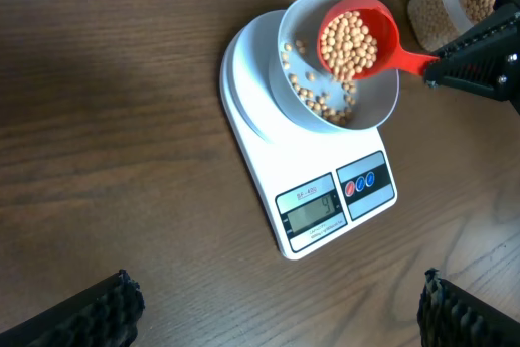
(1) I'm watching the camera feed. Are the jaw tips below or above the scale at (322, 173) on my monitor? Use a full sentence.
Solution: The jaw tips appear below the scale at (322, 173) in the photo.
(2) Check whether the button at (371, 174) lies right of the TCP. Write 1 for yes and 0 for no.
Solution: 1
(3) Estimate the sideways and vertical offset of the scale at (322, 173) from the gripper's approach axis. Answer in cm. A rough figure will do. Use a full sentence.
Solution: Aligning the claw with the scale at (322, 173) in gripper coordinates takes 4 cm right and 6 cm down.
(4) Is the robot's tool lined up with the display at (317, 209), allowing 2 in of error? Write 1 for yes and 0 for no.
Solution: 0
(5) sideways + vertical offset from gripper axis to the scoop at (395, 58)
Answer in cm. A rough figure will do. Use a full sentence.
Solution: The alignment correction needed for the scoop at (395, 58) in the gripper's own frame is 9 cm right and 4 cm up.
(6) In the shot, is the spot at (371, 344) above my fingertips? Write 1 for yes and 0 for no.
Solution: 0.
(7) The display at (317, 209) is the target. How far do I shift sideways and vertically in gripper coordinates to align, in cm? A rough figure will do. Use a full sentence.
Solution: In gripper coordinates, pointing the fingers straight at the display at (317, 209) calls for a shift of 3 cm right and 9 cm down.
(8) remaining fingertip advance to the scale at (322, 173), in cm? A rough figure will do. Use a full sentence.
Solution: Counting only the direction the gripper points, the scale at (322, 173) is ahead of the jaw tips by 21 cm.
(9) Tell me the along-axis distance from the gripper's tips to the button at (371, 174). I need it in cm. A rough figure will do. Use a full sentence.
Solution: Looking down the gripper's axis, the fingertips are behind the button at (371, 174) by 24 cm.
